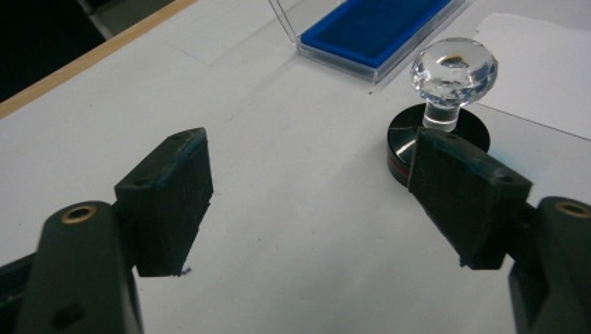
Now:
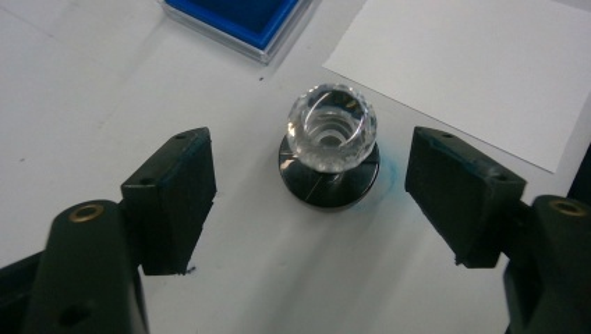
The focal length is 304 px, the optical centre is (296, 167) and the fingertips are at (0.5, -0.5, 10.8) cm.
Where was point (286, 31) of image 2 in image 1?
[398, 58]
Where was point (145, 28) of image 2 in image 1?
[279, 62]
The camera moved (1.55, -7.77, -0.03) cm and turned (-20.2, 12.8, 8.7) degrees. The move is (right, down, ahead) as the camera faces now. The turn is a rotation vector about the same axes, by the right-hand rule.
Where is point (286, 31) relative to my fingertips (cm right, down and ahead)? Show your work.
Match in image 1: (398, 58)
Lens distortion: small
Without the rotation = (398, 58) rotated by (20.2, -12.8, -8.7) degrees = (311, -90)
Parallax in y = -90 - 31 = -121 px
Pixels from centre = -90 - 167 = -257 px
Depth = (focal length * move down - pixels from centre * move ahead) / parallax = (304 * (-7.77) - (-257) * (-0.03)) / (-121) = (-2362.08 - 7.71) / (-121) = -2369.79 / (-121) = 19.6 cm
Right of the camera = (x - centre x) * depth / focal length = (286 - 296) * 19.6 / 304 = -0.6 cm
Down from the camera = (y - centre y) * depth / focal length = (31 - 167) * 19.6 / 304 = -8.8 cm
From the fingertips = (right, down, depth) - fingertips = (-0.6, -8.8, 19.6) - (0.5, -0.5, 10.8) = (-1.1, -8.3, 8.8) cm
Would the fingertips close on that exact spot? no
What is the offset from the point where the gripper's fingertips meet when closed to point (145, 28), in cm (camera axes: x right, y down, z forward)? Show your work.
Match in image 1: (279, 62)
Lens distortion: small
Without the rotation = (279, 62) rotated by (20.2, -12.8, -8.7) degrees = (166, -80)
Parallax in y = -80 - 28 = -108 px
Pixels from centre = -80 - 167 = -247 px
Depth = (focal length * move down - pixels from centre * move ahead) / parallax = (304 * (-7.77) - (-247) * (-0.03)) / (-108) = (-2362.08 - 7.41) / (-108) = -2369.49 / (-108) = 21.9 cm
Right of the camera = (x - centre x) * depth / focal length = (145 - 296) * 21.9 / 304 = -10.9 cm
Down from the camera = (y - centre y) * depth / focal length = (28 - 167) * 21.9 / 304 = -10.0 cm
From the fingertips = (right, down, depth) - fingertips = (-10.9, -10.0, 21.9) - (0.5, -0.5, 10.8) = (-11.4, -9.5, 11.1) cm
Would the fingertips close on that exact spot? no
